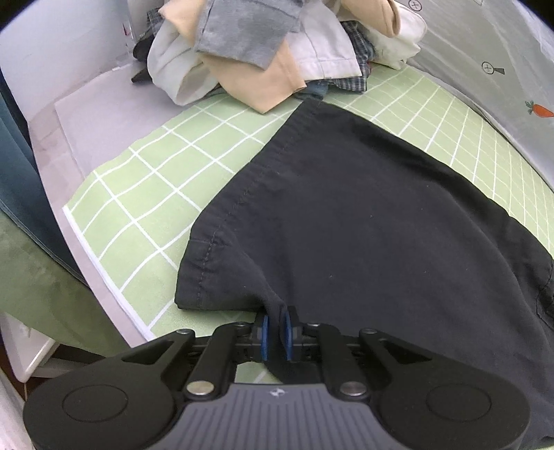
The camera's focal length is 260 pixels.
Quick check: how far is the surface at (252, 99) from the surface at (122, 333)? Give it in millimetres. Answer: ~254 millimeters
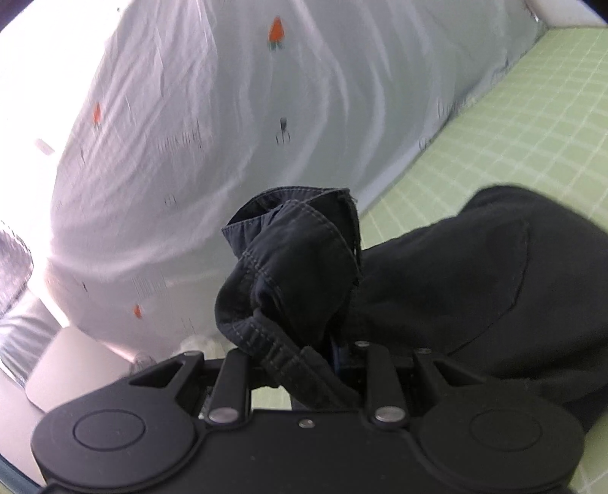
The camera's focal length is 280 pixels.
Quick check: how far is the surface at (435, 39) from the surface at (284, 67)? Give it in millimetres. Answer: ~311 millimeters
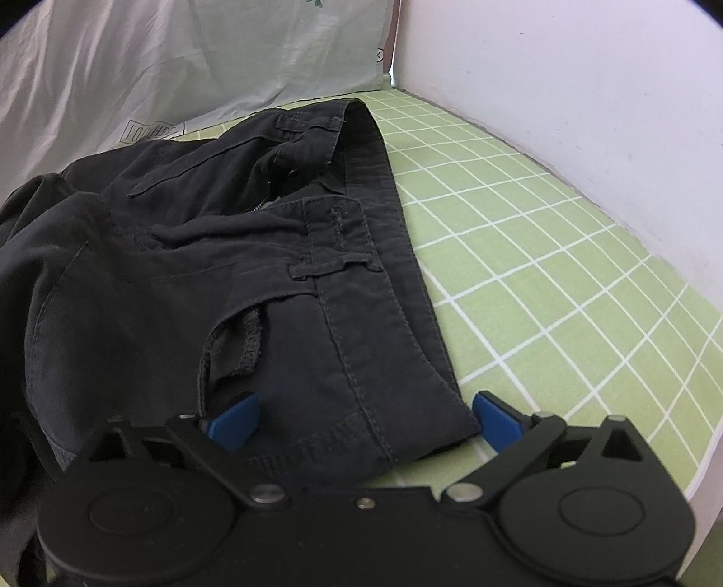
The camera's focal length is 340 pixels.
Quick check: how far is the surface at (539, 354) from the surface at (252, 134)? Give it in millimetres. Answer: ~254 millimeters
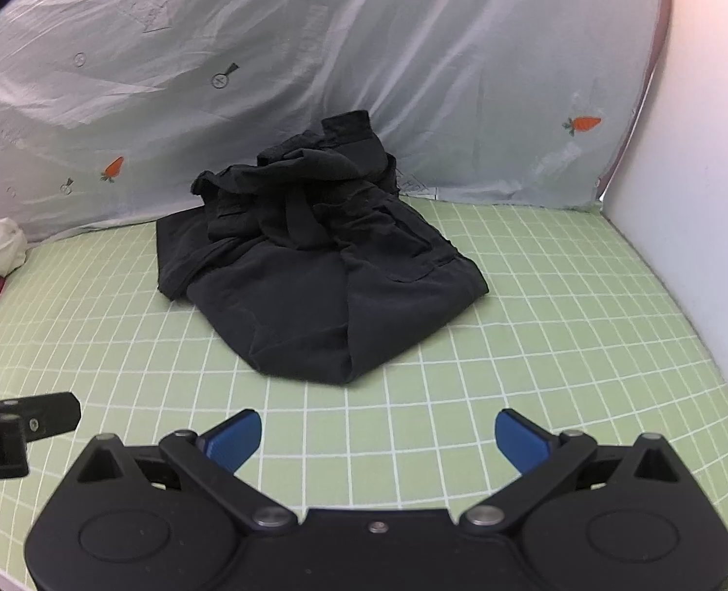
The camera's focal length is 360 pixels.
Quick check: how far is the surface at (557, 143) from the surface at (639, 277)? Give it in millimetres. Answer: ~266 millimeters
